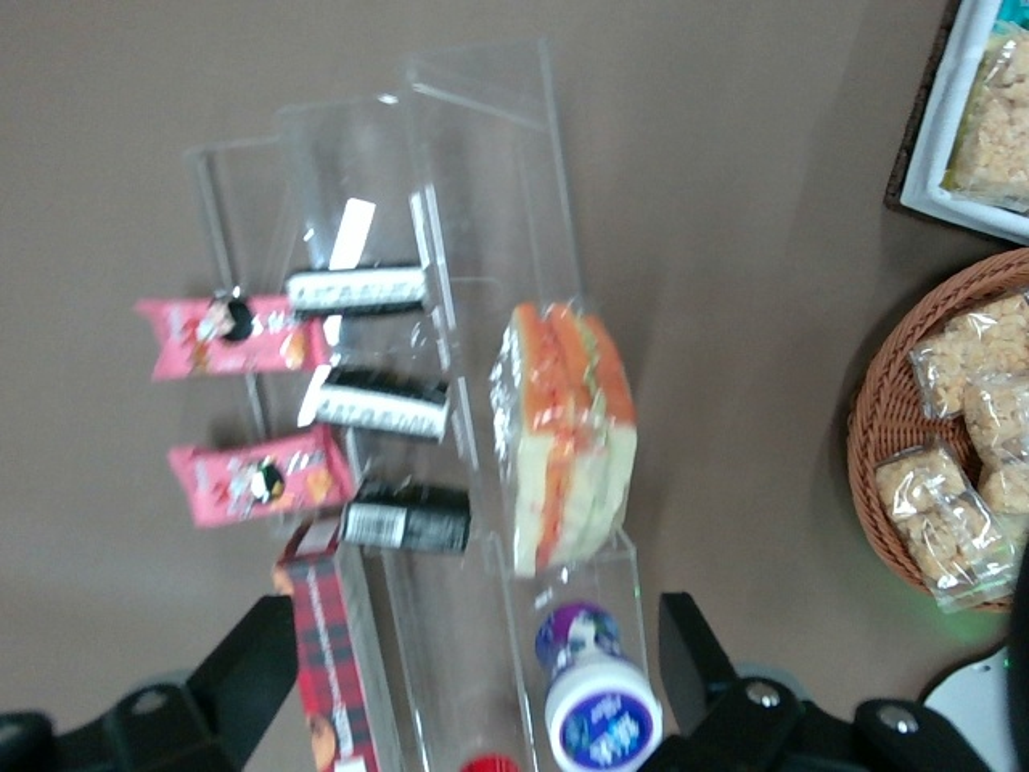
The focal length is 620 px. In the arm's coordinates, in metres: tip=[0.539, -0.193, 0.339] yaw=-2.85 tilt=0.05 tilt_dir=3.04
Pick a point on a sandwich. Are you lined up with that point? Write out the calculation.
Sandwich: pixel (569, 431)
Where the gripper would land: (490, 390)
Error right in the picture ≈ 0.033 m
Error up in the picture ≈ 0.020 m (measured parallel to the ground, though from here the point appears below the landing spot)
Picture right, in the arm's axes = (cos(yaw), sin(yaw)) = (cos(-2.85), sin(-2.85)) = (-0.958, -0.287)
Picture up, in the arm's axes = (-sin(yaw), cos(yaw)) = (0.287, -0.958)
Move = error right × picture right + error up × picture up = 0.033 × (-0.958, -0.287) + 0.020 × (0.287, -0.958) = (-0.026, -0.029) m
Target = tip + move = (0.539, -0.193) + (-0.026, -0.029) = (0.513, -0.222) m
Length of the move = √((-0.026)² + (-0.029)²) = 0.039 m
Lined up (within 0.02 m)? 0.039 ≥ 0.02, so no
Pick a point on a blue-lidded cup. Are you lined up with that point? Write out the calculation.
Blue-lidded cup: pixel (600, 714)
Where the gripper would land: (490, 390)
Error right in the picture ≈ 0.050 m
Error up in the picture ≈ -0.120 m
Picture right, in the arm's axes = (cos(yaw), sin(yaw)) = (cos(-2.85), sin(-2.85)) = (-0.958, -0.287)
Picture up, in the arm's axes = (-sin(yaw), cos(yaw)) = (0.287, -0.958)
Move = error right × picture right + error up × picture up = 0.050 × (-0.958, -0.287) + (-0.120) × (0.287, -0.958) = (-0.082, 0.101) m
Target = tip + move = (0.539, -0.193) + (-0.082, 0.101) = (0.457, -0.092) m
Length of the move = √((-0.082)² + 0.101²) = 0.130 m
Lined up (within 0.02 m)? 0.130 ≥ 0.02, so no
